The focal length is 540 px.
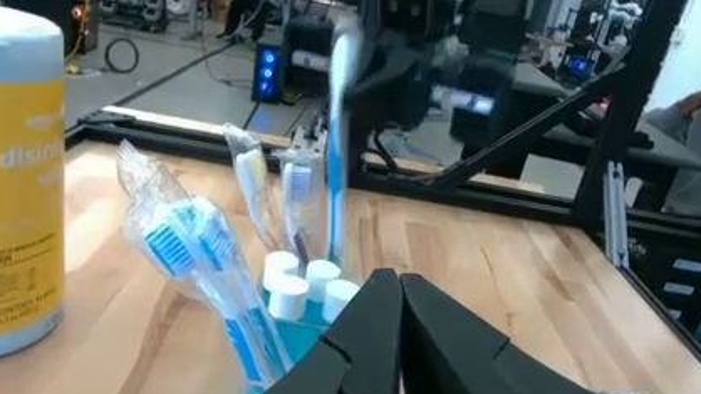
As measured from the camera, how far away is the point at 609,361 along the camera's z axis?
1.517ft

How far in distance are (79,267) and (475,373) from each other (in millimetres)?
432

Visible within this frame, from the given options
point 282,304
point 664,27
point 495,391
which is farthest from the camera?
point 664,27

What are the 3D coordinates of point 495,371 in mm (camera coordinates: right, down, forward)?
(18, 21, 66)

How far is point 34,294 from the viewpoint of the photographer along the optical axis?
33.3 centimetres

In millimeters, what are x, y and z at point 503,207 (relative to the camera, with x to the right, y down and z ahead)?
(200, 13, 710)

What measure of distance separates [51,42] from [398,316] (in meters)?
0.29

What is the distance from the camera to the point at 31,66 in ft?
0.92

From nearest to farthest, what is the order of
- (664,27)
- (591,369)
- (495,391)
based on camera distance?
(495,391), (591,369), (664,27)

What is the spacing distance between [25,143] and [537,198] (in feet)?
2.06

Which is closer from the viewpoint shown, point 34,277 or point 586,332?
point 34,277

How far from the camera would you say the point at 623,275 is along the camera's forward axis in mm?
619

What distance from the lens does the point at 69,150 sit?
62.2cm

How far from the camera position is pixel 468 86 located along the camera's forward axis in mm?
409

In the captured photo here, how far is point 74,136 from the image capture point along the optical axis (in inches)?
25.07

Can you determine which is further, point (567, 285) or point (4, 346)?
point (567, 285)

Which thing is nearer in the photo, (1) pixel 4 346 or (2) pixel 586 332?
(1) pixel 4 346

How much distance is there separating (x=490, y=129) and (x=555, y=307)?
21.0cm

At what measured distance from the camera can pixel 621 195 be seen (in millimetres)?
677

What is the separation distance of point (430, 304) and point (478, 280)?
473 millimetres

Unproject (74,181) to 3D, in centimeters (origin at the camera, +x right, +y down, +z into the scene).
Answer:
(-28.4, -1.6, 55.6)

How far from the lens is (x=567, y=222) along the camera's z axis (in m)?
0.72

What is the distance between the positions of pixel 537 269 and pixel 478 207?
0.14 m
